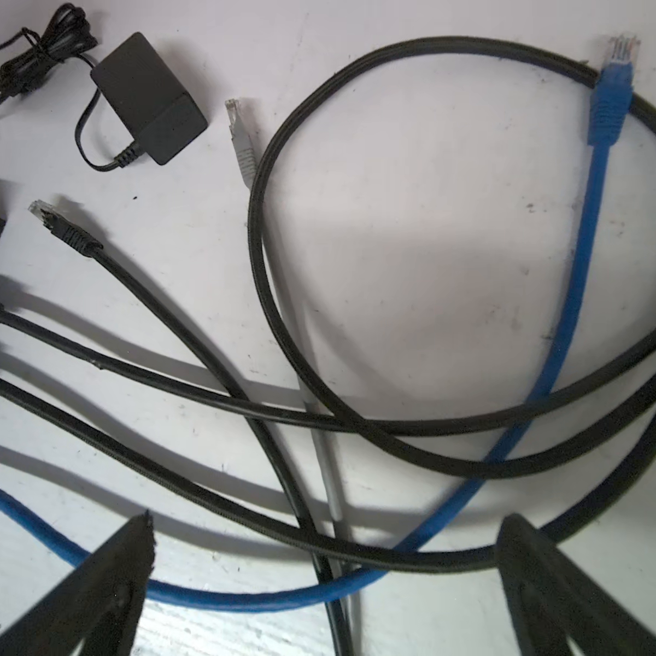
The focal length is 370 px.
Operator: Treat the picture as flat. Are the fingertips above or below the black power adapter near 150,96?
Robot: In the picture, the fingertips are below the black power adapter near 150,96.
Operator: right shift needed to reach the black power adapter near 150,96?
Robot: no
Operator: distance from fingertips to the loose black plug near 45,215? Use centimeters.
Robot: roughly 20.7 centimeters
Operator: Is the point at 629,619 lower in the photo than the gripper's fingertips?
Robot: Yes.
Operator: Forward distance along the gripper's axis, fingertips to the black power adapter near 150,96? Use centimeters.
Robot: That'd be 14.8 centimeters.
